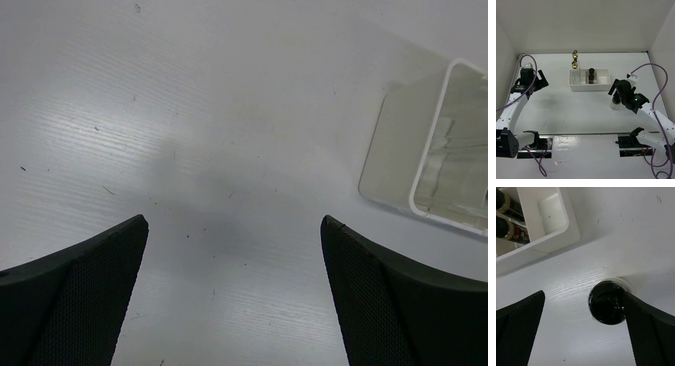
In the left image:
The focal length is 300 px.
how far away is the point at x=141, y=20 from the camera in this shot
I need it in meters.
That's 0.271 m.
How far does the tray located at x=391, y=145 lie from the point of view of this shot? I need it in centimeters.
It's about 30.6 cm away.
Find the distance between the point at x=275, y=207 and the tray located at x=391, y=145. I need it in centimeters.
13.5 cm
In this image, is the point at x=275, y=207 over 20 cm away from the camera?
Yes
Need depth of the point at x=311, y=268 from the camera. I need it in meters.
0.340 m, roughly.
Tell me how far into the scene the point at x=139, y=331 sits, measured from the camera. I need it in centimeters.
I'd say 29.4 cm.
